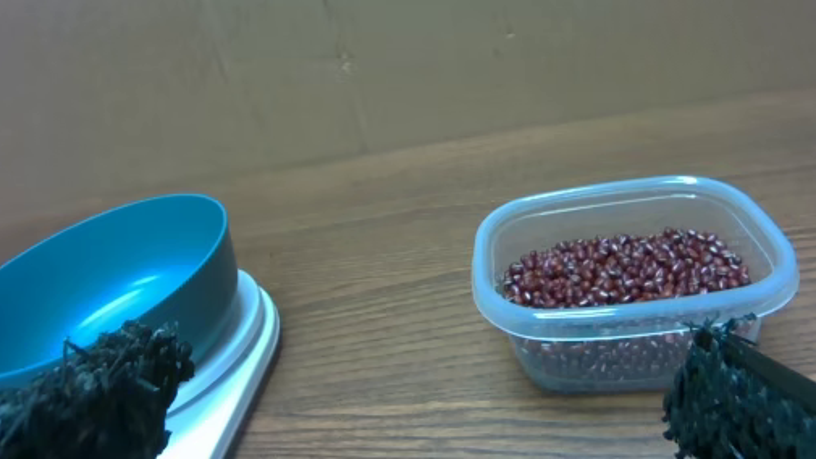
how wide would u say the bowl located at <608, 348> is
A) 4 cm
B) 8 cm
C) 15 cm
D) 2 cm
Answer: C
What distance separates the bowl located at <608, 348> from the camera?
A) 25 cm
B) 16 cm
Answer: A
